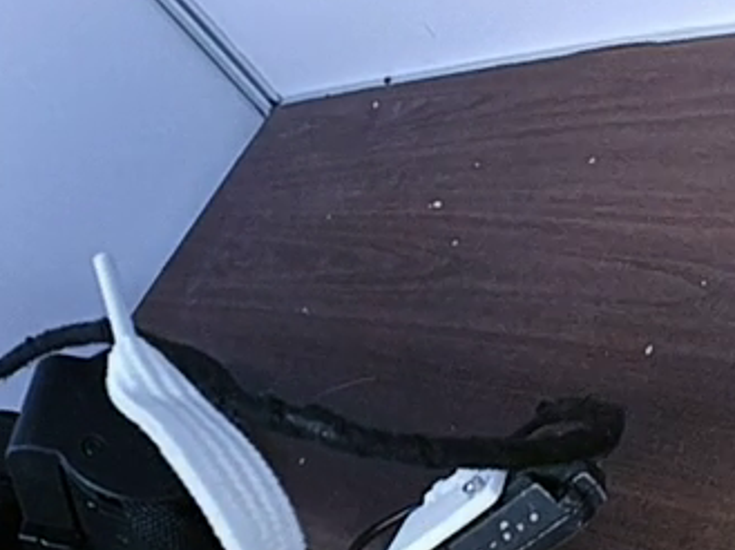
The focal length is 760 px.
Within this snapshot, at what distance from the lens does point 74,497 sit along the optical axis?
0.201m

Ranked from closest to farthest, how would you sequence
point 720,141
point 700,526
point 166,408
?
point 166,408 → point 700,526 → point 720,141

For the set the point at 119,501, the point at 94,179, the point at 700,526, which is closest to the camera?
the point at 119,501

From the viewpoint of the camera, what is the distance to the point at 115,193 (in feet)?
2.801

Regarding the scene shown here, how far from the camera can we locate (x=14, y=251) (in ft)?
2.531

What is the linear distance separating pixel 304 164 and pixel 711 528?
57.8cm

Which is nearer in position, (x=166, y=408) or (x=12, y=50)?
(x=166, y=408)

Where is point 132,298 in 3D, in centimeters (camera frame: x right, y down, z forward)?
(-28.0, 2.9, 87.8)

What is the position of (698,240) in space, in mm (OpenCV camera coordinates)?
(209, -21, 448)

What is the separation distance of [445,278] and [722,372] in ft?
0.769

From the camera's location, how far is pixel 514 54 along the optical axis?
704 millimetres

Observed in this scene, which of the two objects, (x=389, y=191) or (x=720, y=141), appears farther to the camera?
(x=389, y=191)

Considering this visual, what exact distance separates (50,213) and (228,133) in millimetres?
267

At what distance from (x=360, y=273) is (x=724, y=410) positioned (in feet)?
1.095

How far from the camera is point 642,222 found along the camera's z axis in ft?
1.591

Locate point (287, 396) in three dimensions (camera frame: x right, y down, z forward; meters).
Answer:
(-0.062, 0.095, 0.587)

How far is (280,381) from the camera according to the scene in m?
0.604

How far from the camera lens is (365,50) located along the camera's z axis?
82.5 cm

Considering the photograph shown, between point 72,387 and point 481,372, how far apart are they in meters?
0.325

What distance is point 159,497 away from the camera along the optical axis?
189 mm

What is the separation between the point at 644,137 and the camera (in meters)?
0.530

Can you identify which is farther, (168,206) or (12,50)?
(168,206)

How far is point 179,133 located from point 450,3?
0.391m
